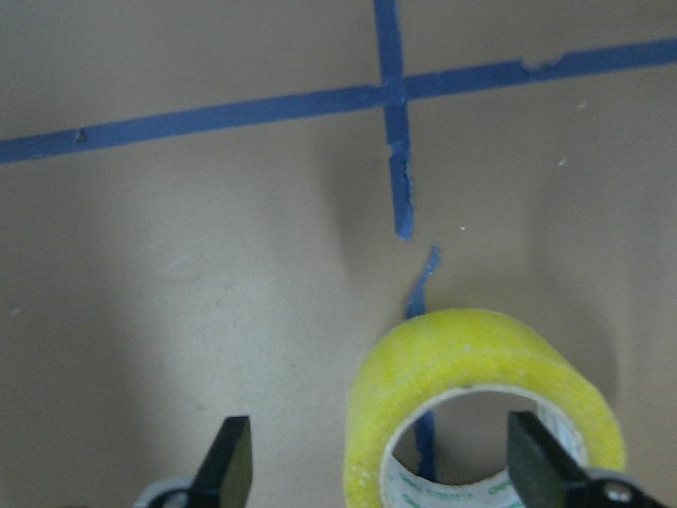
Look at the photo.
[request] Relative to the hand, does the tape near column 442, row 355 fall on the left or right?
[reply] Right.
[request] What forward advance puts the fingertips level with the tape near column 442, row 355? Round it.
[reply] About 3 centimeters.
